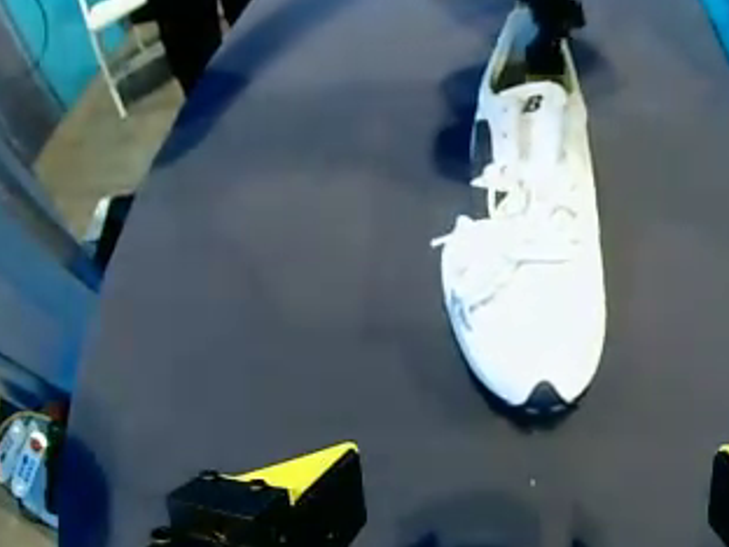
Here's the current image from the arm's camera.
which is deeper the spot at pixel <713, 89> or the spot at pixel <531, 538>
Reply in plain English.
Of the spot at pixel <713, 89> and the spot at pixel <531, 538>, the one with the larger depth is the spot at pixel <713, 89>.
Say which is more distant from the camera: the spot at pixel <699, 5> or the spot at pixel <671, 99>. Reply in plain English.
For the spot at pixel <699, 5> versus the spot at pixel <671, 99>, the deeper object is the spot at pixel <699, 5>.
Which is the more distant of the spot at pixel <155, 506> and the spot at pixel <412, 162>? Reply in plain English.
When the spot at pixel <155, 506> and the spot at pixel <412, 162> are compared by camera distance, the farther is the spot at pixel <412, 162>.
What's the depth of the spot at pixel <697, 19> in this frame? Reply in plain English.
The spot at pixel <697, 19> lies at roughly 18.3 in from the camera.
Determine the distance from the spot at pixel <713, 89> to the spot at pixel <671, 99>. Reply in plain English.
The segment joining the spot at pixel <713, 89> and the spot at pixel <671, 99> has a length of 2.4 in.
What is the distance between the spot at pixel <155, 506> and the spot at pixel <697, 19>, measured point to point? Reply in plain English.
distance from the spot at pixel <155, 506> to the spot at pixel <697, 19> is roughly 30.7 in
